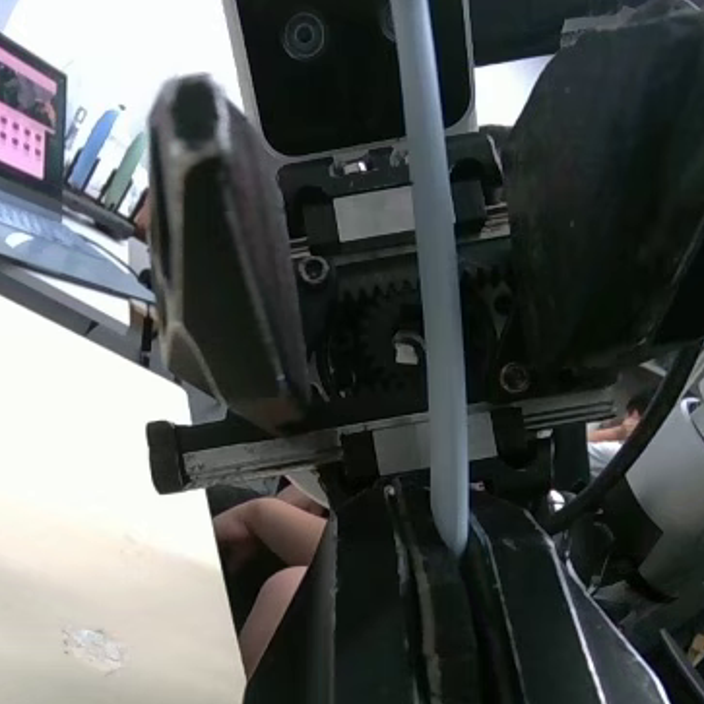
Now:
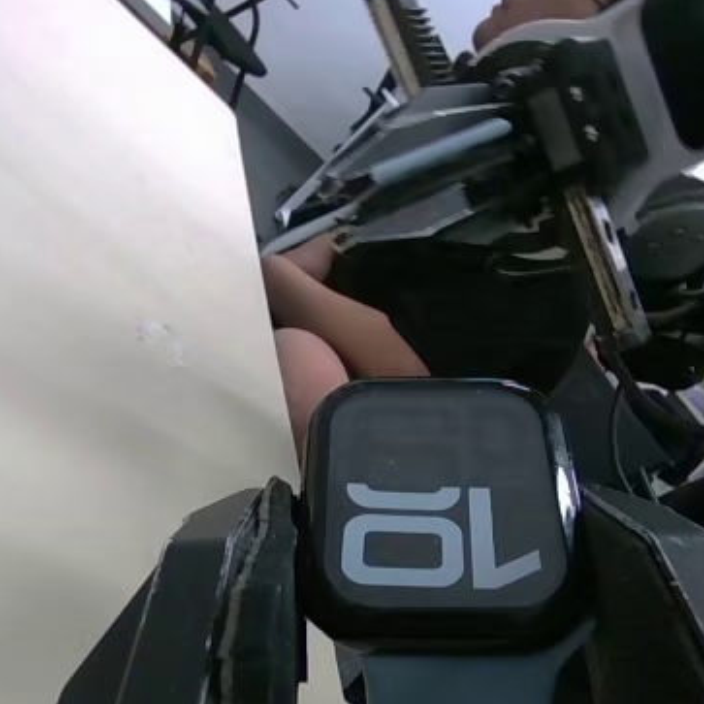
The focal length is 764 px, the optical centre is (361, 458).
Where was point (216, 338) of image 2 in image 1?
[156, 630]
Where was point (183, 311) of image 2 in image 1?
[118, 613]
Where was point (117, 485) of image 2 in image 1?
out of view
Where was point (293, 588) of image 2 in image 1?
on the gripper
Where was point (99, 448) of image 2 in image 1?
out of view
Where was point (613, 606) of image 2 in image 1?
on the gripper
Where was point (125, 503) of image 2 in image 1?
out of view
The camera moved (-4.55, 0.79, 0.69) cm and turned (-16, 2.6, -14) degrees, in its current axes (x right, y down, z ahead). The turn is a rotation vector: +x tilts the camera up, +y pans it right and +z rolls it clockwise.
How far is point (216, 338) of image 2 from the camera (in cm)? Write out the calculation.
In image 1: (156, 630)
Lens distortion: small
With the camera's turn undone = (156, 630) rotated by (16, -2.6, 14) degrees = (112, 358)
Parallax in x = 112 − 216 = -104 px
Pixels from centre = 112 − 361 = -249 px
Depth = (focal length × move right − pixels from centre × move ahead) ÷ parallax = (764 × (-4.55) − (-249) × 0.69) ÷ (-104) = (-3476.2 − (-171.81)) ÷ (-104) = -3304.39 ÷ (-104) = 31.8 cm
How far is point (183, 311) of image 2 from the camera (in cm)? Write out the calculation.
In image 1: (118, 613)
Lens distortion: small
With the camera's turn undone = (118, 613) rotated by (16, -2.6, 14) degrees = (76, 332)
Parallax in x = 76 − 183 = -107 px
Pixels from centre = 76 − 361 = -285 px
Depth = (focal length × move right − pixels from centre × move ahead) ÷ parallax = (764 × (-4.55) − (-285) × 0.69) ÷ (-107) = (-3476.2 − (-196.65)) ÷ (-107) = -3279.55 ÷ (-107) = 30.7 cm
